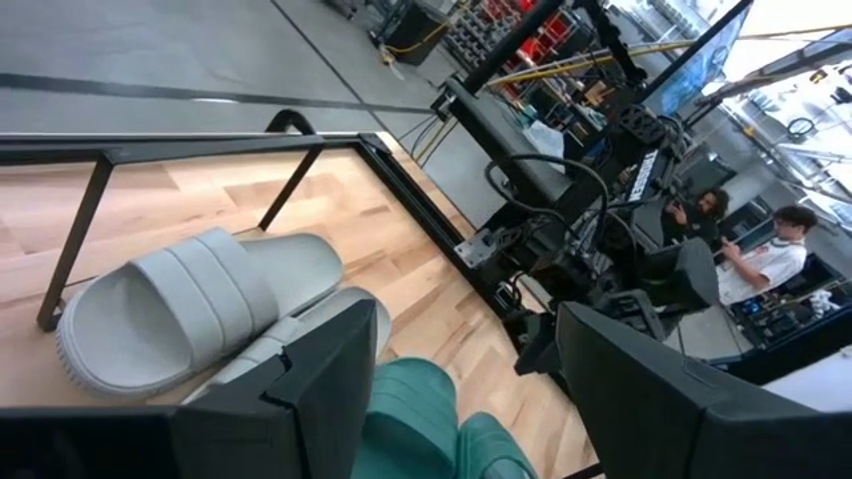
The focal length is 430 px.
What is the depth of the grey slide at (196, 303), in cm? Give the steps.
Actual size ≈ 9.6 cm
Edge pixels: (168, 248), (224, 356)
Size in the image = sqrt((224 - 168)^2 + (356 - 248)^2) = 122 px
Depth = focal length * actual size / size in the image = 430 * 9.6 / 122 = 33.8 cm
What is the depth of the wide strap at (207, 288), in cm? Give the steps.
Actual size ≈ 7.1 cm
Edge pixels: (172, 311), (251, 261)
Size in the image = sqrt((251 - 172)^2 + (311 - 261)^2) = 93 px
Depth = focal length * actual size / size in the image = 430 * 7.1 / 93 = 32.8 cm
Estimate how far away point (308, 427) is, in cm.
6.2
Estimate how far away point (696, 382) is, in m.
0.064
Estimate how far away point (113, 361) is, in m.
0.303
